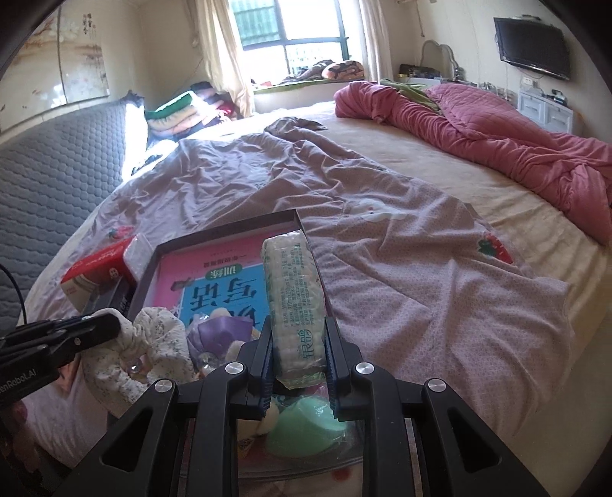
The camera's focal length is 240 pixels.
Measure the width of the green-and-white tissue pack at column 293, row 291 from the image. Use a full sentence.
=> Measured across, the green-and-white tissue pack at column 293, row 291 comes to 0.025 metres.
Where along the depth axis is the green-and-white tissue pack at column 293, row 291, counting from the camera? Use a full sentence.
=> The green-and-white tissue pack at column 293, row 291 is at a depth of 0.109 metres.
